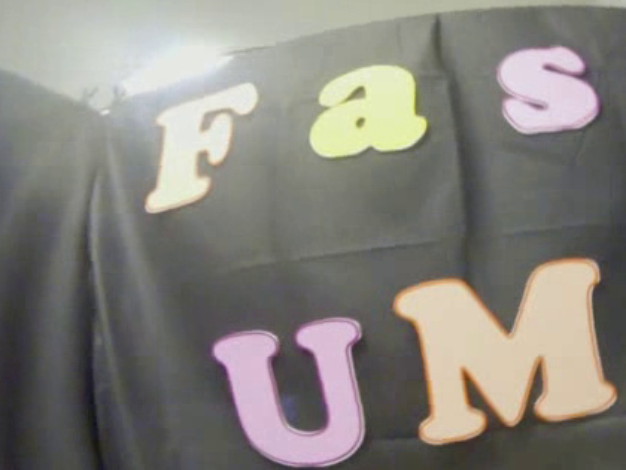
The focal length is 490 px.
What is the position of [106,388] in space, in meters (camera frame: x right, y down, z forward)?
(-0.467, 0.328, 0.953)

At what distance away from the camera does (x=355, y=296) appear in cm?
86.7

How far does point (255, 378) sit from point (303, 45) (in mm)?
847

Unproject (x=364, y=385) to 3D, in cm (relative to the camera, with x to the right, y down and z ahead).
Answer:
(8.5, 30.1, 81.9)

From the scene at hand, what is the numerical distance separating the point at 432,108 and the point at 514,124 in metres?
0.165

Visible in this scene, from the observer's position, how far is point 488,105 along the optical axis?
91.5 centimetres

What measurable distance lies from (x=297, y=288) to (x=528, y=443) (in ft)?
1.728

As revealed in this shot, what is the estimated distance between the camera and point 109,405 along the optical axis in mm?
941

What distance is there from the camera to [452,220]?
853 millimetres

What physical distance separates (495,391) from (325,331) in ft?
1.074

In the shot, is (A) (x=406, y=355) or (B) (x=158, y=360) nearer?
(A) (x=406, y=355)

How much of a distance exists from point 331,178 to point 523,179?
359mm

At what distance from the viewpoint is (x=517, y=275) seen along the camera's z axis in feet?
2.584

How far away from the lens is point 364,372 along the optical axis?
2.708 ft

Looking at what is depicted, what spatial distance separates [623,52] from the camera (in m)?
0.881

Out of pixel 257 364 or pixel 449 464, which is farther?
pixel 257 364

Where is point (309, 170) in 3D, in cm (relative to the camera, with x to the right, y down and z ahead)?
(-1.3, -14.6, 97.5)

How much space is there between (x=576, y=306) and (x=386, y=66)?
0.690 meters

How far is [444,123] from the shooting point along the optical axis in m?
0.924

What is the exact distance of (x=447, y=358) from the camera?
2.565 ft

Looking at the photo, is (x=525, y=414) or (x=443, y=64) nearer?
(x=525, y=414)
